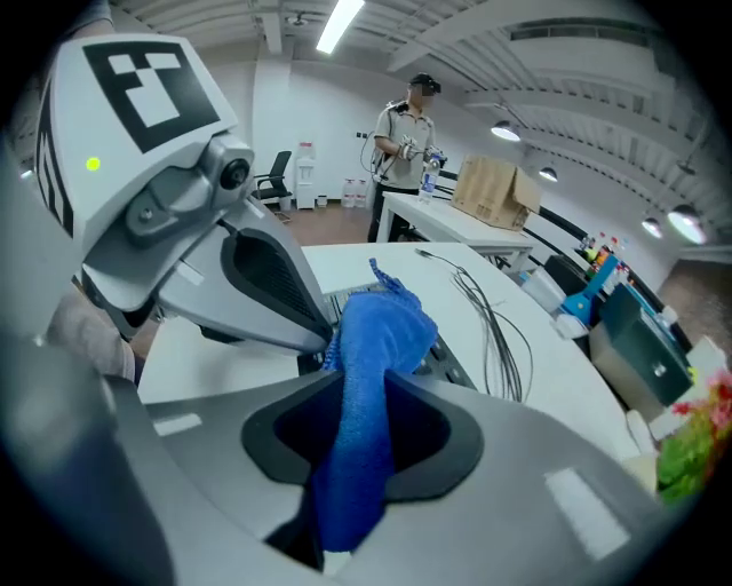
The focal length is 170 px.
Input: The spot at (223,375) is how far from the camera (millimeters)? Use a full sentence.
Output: The distance between the lens and the spot at (223,375) is 116 millimetres.
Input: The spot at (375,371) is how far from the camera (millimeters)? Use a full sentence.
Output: Along the camera's viewing axis, the spot at (375,371) is 97 millimetres out.
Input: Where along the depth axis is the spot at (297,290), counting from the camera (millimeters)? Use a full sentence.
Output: The photo places the spot at (297,290) at a depth of 109 millimetres.
